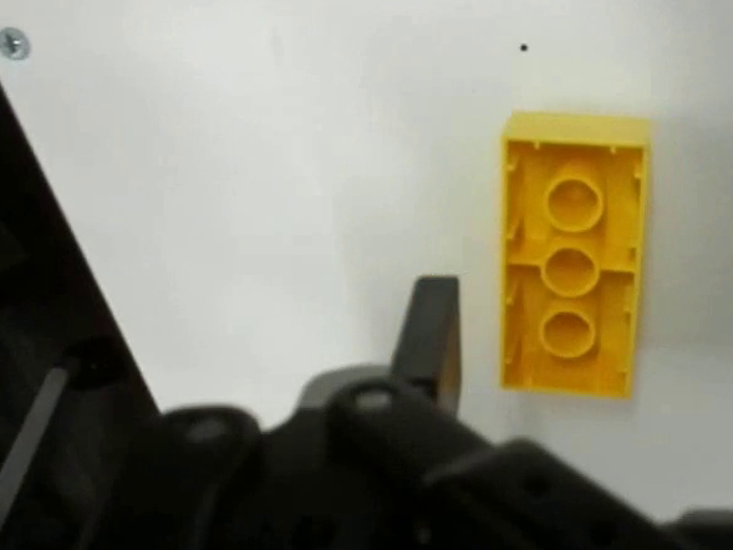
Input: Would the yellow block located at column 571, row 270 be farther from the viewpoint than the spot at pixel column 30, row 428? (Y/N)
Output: N
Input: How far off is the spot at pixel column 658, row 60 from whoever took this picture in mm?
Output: 195
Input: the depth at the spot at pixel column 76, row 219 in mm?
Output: 254
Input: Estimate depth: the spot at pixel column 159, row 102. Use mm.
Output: 234
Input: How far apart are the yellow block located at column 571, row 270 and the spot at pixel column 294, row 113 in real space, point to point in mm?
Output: 77
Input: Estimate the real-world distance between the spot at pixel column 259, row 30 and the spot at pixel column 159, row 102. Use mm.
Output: 32
